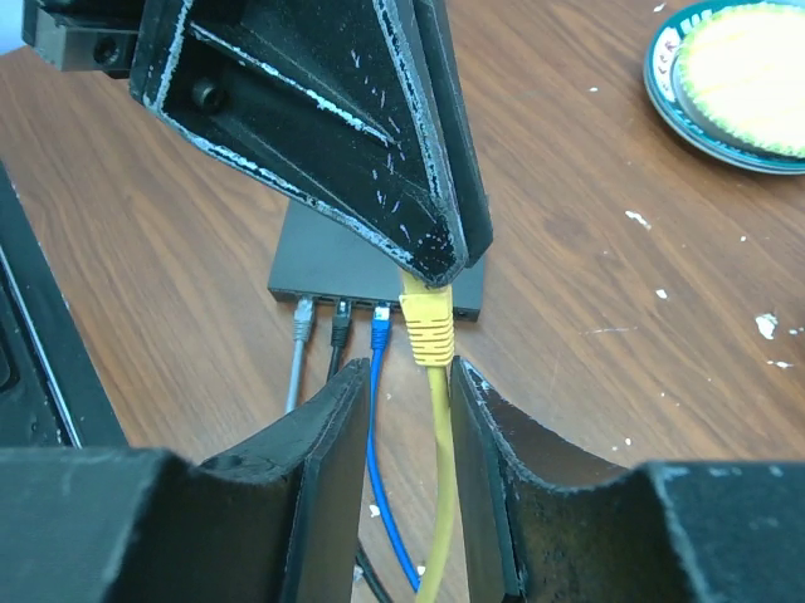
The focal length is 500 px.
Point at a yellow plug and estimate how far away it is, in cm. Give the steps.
Pixel: (425, 323)
Endpoints: (405, 319), (452, 319)
Span in pixels = 452 - 405 = 47 px
Real span ~ 1.3 cm
Depth = focal length * real span / span in pixels = 500 * 1.3 / 47 = 13.8 cm
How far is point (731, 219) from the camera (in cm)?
40.6
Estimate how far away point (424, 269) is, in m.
0.123
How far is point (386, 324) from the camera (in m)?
0.363
